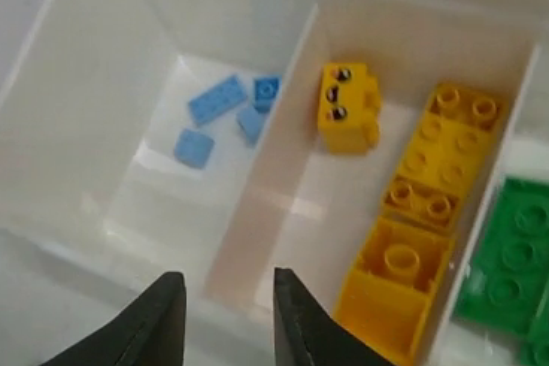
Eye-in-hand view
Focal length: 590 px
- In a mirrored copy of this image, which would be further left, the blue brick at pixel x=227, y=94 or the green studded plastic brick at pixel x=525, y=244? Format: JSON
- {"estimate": "the green studded plastic brick"}
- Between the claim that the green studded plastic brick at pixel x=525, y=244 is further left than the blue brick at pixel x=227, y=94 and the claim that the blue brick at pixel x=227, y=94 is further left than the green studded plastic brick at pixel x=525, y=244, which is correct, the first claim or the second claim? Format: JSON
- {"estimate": "the second claim"}
